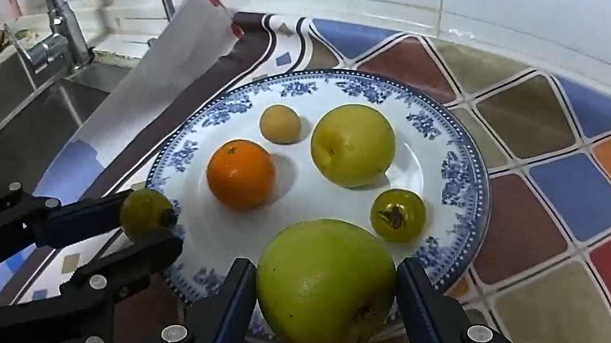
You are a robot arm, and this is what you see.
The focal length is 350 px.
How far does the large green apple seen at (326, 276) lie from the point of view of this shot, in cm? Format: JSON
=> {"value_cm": 10}
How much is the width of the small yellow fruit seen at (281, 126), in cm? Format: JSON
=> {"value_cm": 3}
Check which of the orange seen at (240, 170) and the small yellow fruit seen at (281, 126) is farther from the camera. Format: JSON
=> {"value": "small yellow fruit"}
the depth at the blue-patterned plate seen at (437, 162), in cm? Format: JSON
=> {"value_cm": 22}
